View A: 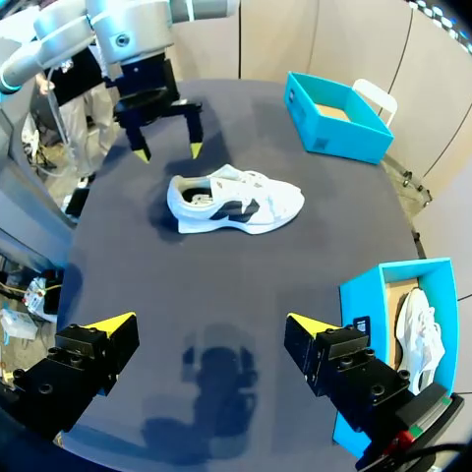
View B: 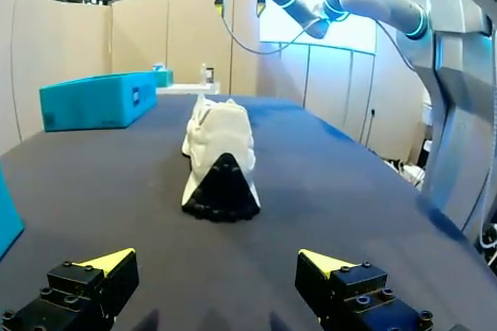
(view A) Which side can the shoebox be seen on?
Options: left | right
right
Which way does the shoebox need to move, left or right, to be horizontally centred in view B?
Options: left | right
right
